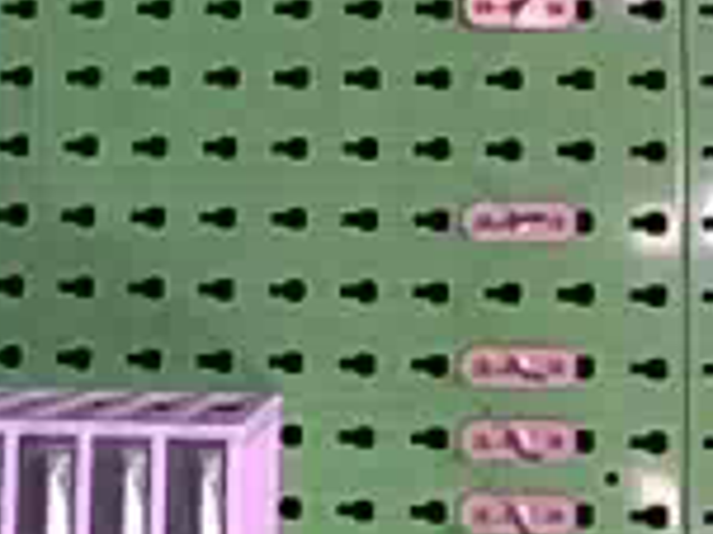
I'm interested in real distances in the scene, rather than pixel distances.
Length of the straight line joining pixel x=455, y=77 and pixel x=384, y=309? Reply in plain English.
As the crow flies, pixel x=455, y=77 to pixel x=384, y=309 is 16.8 cm.

In this picture, how far from the camera is pixel x=455, y=77? Reply in plain English.
The camera sees pixel x=455, y=77 at a depth of 70.3 cm.

Camera distance of pixel x=384, y=309? Reply in plain English.
The distance between the lens and pixel x=384, y=309 is 70.7 cm.

Tell me the distance between the camera and pixel x=389, y=224. Reply in plain English.
The distance between the lens and pixel x=389, y=224 is 70.7 cm.

How far away does pixel x=592, y=7 sit from the point where this was shot? Reply in plain English.
Pixel x=592, y=7 appears at a camera distance of 70.3 cm.

Need depth of pixel x=299, y=508 from the camera. Reply in plain English.
Looking through the camera, pixel x=299, y=508 is about 72.6 cm away.

What is the true 3D distance from pixel x=389, y=224 to pixel x=266, y=196? Reply in plain English.
The estimated distance from pixel x=266, y=196 to pixel x=389, y=224 is 8.8 cm.

